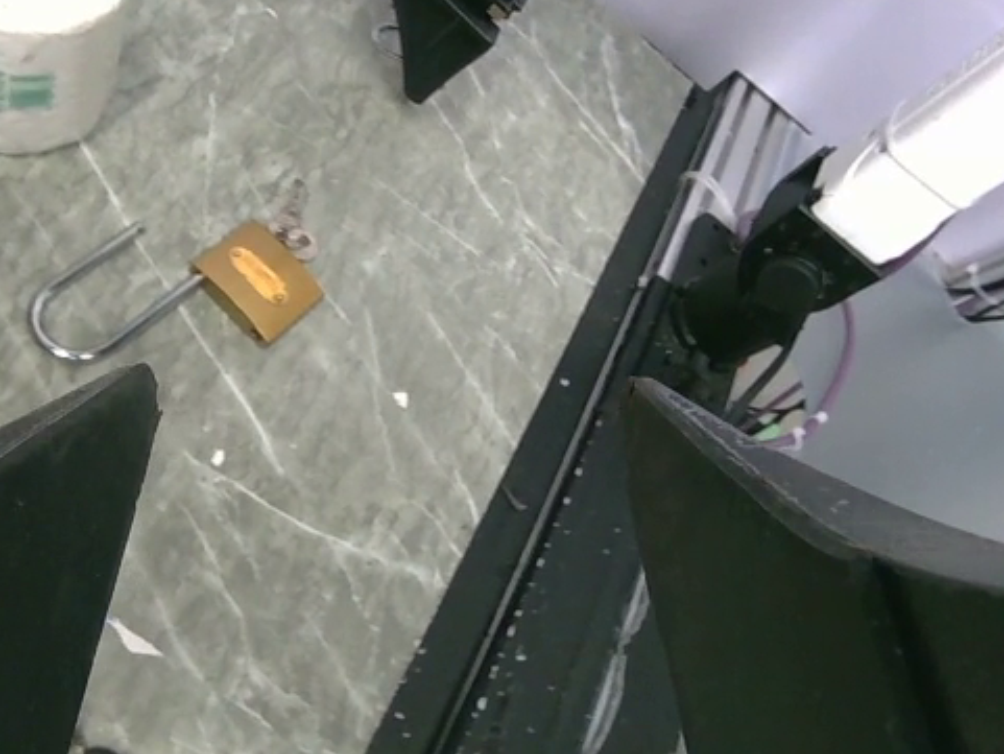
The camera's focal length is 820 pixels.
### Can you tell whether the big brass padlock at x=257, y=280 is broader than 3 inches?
no

